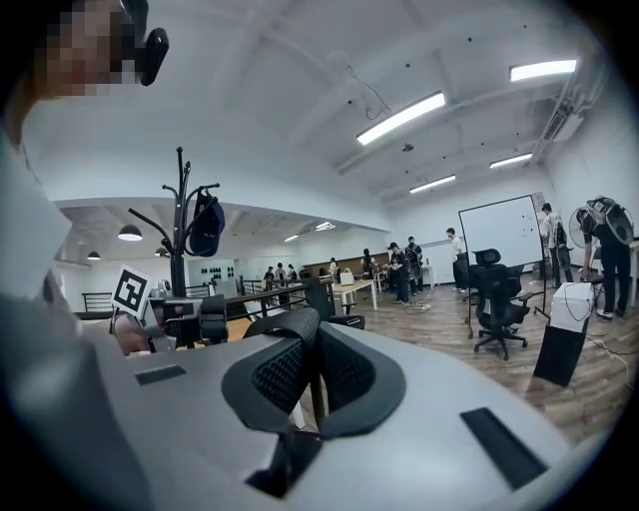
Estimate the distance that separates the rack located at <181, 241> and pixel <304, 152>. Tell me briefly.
They're about 3.03 m apart.

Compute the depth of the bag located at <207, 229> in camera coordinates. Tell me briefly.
The camera is 0.53 m from the bag located at <207, 229>.

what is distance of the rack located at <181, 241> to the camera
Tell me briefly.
Estimated at 0.41 m.

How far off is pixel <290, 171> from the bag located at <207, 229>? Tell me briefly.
I'd say 2.31 m.

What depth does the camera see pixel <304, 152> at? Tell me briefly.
Around 2.71 m.

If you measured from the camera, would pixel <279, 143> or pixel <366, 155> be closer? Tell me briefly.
Pixel <279, 143> is in front.

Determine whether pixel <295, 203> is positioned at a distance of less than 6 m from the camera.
Yes.

